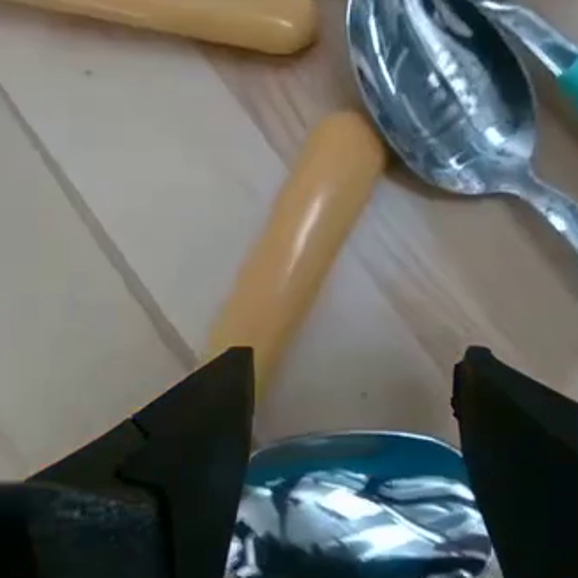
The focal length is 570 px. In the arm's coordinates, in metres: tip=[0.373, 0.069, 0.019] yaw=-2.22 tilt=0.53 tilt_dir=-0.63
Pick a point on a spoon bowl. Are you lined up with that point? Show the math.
Spoon bowl: at (359, 495)
Where the gripper would land: (343, 371)
Error right in the image ≈ 0.001 m
Error up in the image ≈ -0.023 m
Image right, in the arm's axes = (cos(yaw), sin(yaw)) = (cos(-2.22), sin(-2.22)) = (-0.605, -0.797)
Image up, in the arm's axes = (-sin(yaw), cos(yaw)) = (0.797, -0.605)
Move = error right * image right + error up * image up = 0.001 * (-0.605, -0.797) + (-0.023) * (0.797, -0.605) = (-0.019, 0.013) m
Goal = tip + move = (0.373, 0.069) + (-0.019, 0.013) = (0.354, 0.082) m
Length of the move = sqrt((-0.019)^2 + 0.013^2) = 0.023 m
Lined up (within 0.02 m)? 0.023 >= 0.02, so no
